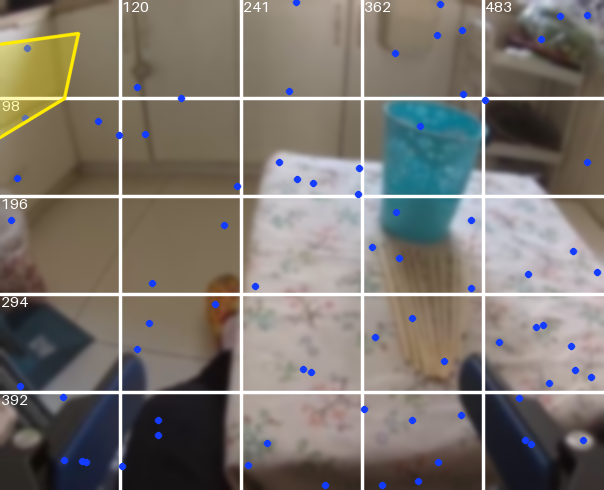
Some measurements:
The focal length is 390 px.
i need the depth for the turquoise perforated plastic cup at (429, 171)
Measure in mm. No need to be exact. 425
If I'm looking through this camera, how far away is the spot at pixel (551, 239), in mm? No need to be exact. 507
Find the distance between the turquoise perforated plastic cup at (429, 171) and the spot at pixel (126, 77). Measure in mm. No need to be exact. 1260
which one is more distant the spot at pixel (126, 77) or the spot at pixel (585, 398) spot at pixel (126, 77)
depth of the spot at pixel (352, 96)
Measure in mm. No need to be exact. 1248
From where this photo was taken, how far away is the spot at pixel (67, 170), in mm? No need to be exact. 1400
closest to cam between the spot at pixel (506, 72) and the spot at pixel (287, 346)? spot at pixel (287, 346)
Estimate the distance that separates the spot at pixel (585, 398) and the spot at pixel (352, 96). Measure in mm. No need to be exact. 1170
